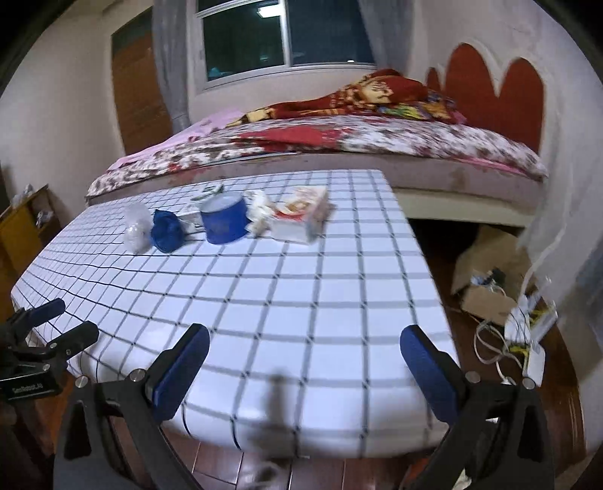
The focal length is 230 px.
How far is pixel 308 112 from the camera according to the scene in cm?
123.0

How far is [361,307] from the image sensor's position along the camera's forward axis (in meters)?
0.202

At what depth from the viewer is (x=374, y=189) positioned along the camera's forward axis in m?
0.410

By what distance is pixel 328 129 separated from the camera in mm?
579

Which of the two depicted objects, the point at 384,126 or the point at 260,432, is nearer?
the point at 260,432

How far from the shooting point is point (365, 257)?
25.6 cm

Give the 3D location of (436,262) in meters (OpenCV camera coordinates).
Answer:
(0.560, 0.010, 0.864)

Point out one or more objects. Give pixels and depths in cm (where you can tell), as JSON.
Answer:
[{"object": "clear crumpled plastic cup", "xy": [136, 226]}, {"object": "checked table", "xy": [302, 287], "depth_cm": 23.2}, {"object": "blue crumpled wrapper", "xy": [166, 230], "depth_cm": 29.7}, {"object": "white router", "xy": [528, 339]}, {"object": "blue round tub", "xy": [222, 221], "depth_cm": 29.4}, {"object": "white tissue wad", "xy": [258, 207], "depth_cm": 31.8}]

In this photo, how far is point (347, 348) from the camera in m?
0.171

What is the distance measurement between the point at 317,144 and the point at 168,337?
0.544 meters

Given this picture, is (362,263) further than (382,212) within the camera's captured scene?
No

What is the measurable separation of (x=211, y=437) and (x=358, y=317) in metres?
0.157

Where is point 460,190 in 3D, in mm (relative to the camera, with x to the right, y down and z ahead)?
(471, -209, 559)

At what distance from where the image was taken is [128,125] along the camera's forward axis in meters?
1.666

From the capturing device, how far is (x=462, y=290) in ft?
2.247

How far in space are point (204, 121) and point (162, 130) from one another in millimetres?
726

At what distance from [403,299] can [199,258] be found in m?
0.256

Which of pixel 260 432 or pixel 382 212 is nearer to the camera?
pixel 260 432
